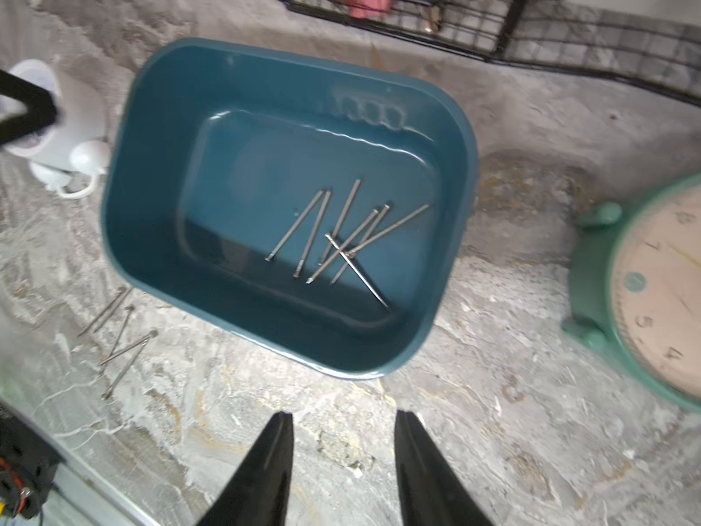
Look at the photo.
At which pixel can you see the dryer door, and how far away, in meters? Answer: no dryer door in this image
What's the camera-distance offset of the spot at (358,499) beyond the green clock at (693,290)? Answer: roughly 0.072 m
